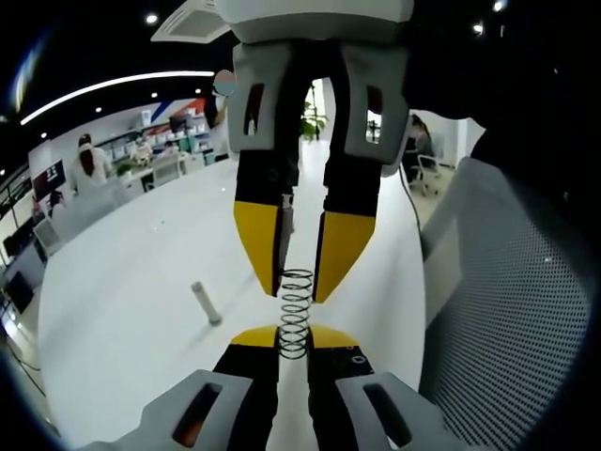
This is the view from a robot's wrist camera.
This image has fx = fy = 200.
What is the depth value of the surface at (130, 222)?
498 mm.

What is the depth value of the surface at (186, 288)?
243 mm.

What is the depth value of the surface at (183, 111)?
3554 mm.

What is the depth value of the surface at (163, 309)?
207 mm.

What is the depth value of the surface at (447, 301)?
191 mm.

What is the depth value of the surface at (138, 322)?
182 mm.

Can you tell how far the surface at (348, 149) is from the camera?
71 mm.

